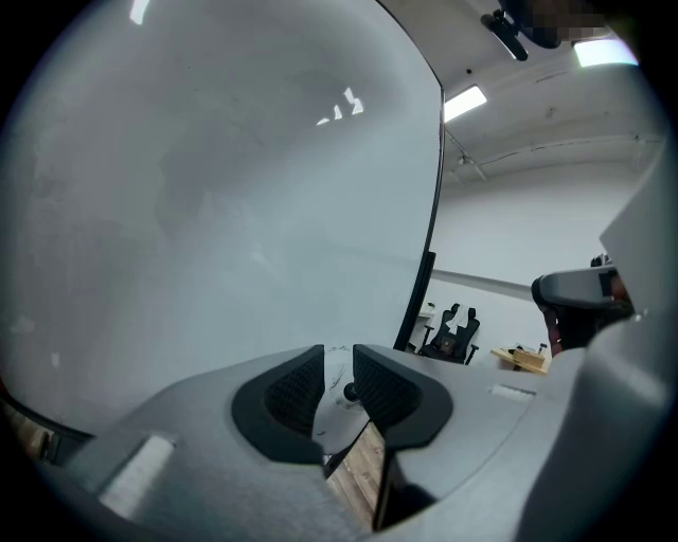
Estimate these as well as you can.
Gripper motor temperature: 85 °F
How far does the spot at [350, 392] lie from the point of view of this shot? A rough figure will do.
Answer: 12 centimetres
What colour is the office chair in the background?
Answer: Black
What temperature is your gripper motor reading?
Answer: My gripper motor is reading 85 °F.
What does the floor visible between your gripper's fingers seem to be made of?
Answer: Wood or wood-look planks
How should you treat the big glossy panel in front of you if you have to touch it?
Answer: Gently, without scratching it
